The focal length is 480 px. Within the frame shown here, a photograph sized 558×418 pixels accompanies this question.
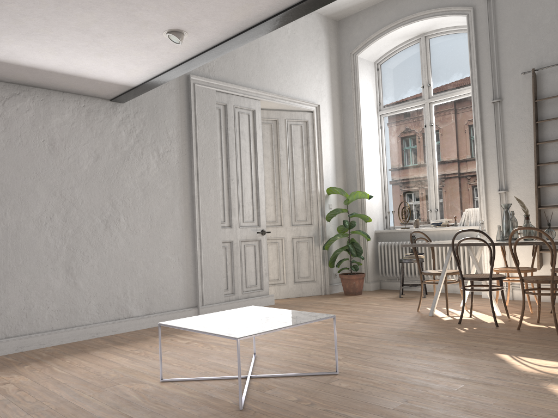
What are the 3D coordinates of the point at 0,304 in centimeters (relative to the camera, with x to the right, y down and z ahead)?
(-247, 81, 430)

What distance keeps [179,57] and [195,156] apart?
1.93 meters

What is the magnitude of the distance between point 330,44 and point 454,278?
4.15 metres

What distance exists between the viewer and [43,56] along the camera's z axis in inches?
152

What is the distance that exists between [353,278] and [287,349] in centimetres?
321

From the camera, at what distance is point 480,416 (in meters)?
2.41

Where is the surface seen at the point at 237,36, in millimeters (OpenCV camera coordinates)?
(-311, -1323, 3609)

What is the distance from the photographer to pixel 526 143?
5904 millimetres

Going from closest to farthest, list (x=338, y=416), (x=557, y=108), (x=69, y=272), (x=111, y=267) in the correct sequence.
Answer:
(x=338, y=416) → (x=69, y=272) → (x=111, y=267) → (x=557, y=108)

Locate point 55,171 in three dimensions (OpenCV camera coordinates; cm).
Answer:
(-217, -40, 470)

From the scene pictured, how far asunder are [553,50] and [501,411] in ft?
15.9

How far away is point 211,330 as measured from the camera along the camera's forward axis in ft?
9.59

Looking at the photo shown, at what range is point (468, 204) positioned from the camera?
6.95 metres

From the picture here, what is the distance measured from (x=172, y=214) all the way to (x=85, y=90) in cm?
162

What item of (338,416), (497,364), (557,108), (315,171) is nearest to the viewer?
(338,416)

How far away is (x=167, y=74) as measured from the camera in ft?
14.3

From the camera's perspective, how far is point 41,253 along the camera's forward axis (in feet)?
15.0

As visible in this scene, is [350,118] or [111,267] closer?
[111,267]

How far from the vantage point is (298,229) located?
724 centimetres

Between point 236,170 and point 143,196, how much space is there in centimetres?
142

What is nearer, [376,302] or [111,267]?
[111,267]

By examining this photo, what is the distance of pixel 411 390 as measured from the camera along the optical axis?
2.84 metres

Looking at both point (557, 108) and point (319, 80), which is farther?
point (319, 80)
